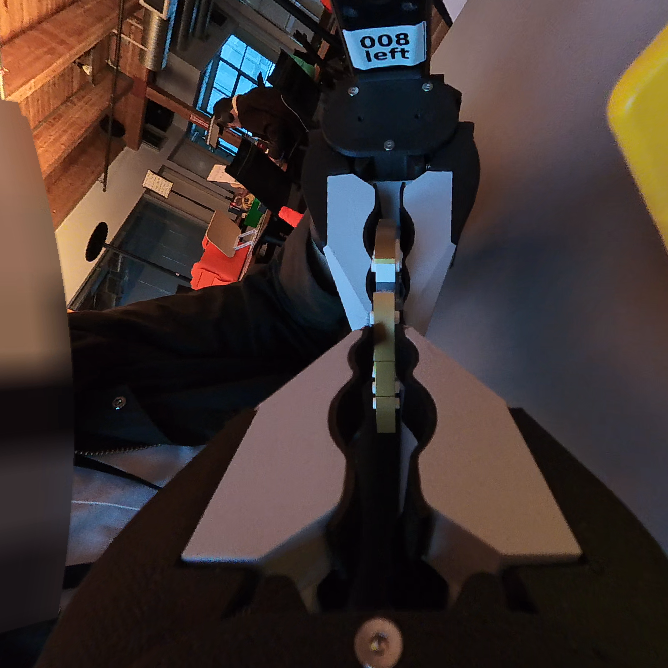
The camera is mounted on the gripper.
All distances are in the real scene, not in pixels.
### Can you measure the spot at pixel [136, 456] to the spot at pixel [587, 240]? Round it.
roughly 38cm

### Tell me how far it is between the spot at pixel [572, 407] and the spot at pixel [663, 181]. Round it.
roughly 12cm

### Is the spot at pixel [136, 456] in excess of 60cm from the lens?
no

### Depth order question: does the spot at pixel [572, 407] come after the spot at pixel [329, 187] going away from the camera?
no

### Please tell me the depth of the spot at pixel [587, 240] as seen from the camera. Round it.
roughly 19cm

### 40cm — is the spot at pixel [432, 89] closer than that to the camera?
yes

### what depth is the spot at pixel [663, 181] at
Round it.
roughly 7cm

